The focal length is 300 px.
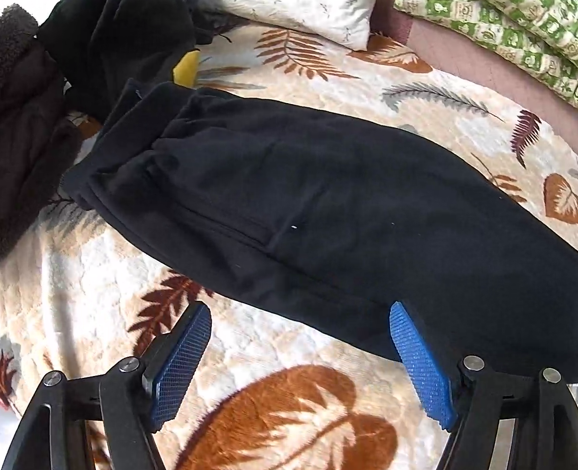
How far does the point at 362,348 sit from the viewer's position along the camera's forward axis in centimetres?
20.2

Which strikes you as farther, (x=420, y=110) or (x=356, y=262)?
(x=420, y=110)

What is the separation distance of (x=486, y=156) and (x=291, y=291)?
0.340 meters

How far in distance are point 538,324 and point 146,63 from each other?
1.723 feet

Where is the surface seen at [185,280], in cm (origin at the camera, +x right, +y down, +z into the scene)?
(-7.9, 3.5, 21.7)

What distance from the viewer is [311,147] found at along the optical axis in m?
0.256

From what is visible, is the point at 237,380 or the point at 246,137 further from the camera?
the point at 246,137

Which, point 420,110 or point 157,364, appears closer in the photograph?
point 157,364

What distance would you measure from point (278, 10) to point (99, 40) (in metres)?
0.296

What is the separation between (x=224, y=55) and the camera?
1.224ft

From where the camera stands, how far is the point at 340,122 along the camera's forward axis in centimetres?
28.1

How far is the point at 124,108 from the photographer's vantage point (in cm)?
23.8

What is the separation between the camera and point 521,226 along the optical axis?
264mm

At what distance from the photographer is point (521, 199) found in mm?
311

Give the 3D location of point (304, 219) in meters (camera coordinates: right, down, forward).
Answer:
(0.012, -0.012, 0.234)

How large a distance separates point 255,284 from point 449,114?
1.244 ft

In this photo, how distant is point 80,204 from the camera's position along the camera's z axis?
0.220 meters

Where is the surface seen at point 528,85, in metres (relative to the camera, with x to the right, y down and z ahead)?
(0.492, -0.304, 0.401)

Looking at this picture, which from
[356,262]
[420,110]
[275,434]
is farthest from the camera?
[420,110]

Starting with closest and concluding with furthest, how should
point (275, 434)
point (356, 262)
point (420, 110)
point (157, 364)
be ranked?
point (157, 364) → point (275, 434) → point (356, 262) → point (420, 110)

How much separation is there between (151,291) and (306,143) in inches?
7.23

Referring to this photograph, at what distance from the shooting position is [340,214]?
0.785ft

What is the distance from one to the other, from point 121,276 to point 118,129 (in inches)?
5.16
